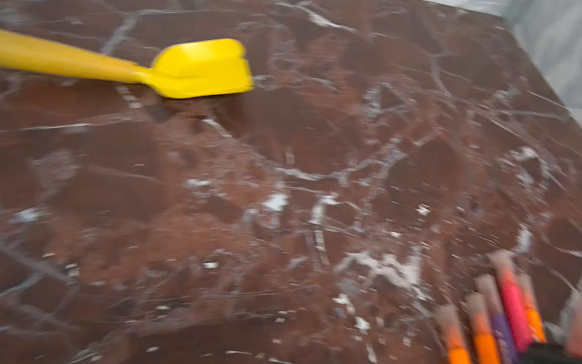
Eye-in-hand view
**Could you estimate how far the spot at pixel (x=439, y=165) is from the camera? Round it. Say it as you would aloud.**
Thirty-nine centimetres

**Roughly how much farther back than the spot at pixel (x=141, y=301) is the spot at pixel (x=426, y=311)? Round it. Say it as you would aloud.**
Four centimetres

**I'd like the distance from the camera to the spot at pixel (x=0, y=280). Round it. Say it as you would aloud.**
Twenty-three centimetres

